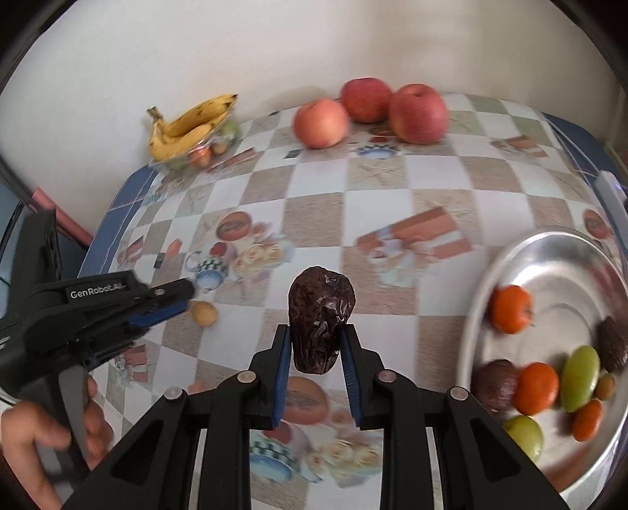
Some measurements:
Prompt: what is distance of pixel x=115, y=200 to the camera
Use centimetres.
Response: 52.9cm

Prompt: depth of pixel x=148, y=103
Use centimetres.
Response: 36.1cm

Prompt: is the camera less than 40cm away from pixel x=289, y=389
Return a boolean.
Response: True

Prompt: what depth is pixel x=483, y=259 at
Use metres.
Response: 0.169m

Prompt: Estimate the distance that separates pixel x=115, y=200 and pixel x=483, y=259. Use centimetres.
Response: 85.6cm

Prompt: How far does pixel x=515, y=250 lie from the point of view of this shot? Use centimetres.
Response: 13.4cm

